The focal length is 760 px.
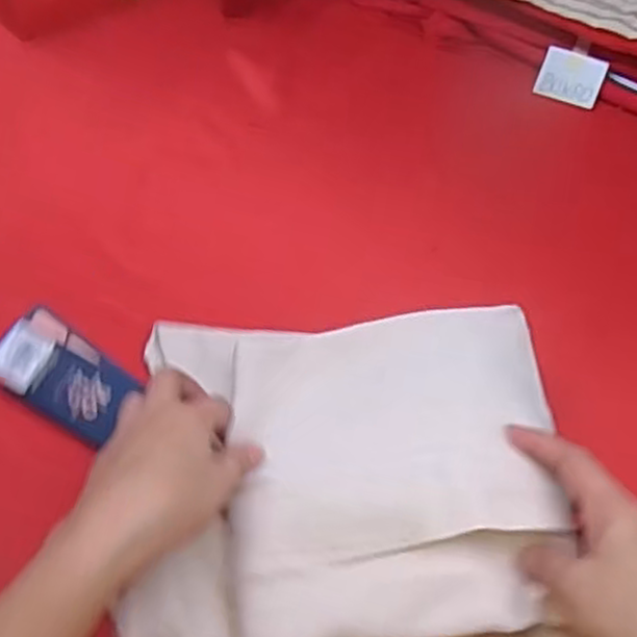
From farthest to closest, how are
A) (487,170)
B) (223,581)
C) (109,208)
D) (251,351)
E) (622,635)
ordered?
(487,170) > (109,208) > (251,351) > (223,581) > (622,635)

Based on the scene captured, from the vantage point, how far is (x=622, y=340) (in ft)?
1.868

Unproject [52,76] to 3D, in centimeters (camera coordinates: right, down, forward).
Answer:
(-23.9, -21.8, 66.3)

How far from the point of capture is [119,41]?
2.274 feet

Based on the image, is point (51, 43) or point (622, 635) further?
point (51, 43)

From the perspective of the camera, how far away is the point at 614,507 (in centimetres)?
37.1

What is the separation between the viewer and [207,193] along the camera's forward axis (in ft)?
1.986

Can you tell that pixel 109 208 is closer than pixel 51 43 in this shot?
Yes

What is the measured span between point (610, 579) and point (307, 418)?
0.185 meters

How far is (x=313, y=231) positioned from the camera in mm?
600

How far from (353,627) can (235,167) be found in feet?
1.210

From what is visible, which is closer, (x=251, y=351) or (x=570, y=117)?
(x=251, y=351)

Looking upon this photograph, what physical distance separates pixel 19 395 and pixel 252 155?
0.271 m

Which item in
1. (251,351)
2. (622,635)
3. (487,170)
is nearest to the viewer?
(622,635)

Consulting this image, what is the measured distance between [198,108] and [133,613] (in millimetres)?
413

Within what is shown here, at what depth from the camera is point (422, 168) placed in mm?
634

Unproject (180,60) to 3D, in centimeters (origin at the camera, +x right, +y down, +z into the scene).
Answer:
(-12.5, -23.3, 67.4)

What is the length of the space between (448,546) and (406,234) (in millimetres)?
266

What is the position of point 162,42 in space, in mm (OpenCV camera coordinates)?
(-145, -257, 691)

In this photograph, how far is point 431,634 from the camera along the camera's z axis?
39.5 cm

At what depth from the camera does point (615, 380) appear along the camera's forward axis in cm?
55.4

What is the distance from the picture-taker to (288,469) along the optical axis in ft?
1.458

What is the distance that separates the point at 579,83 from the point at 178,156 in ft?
1.184
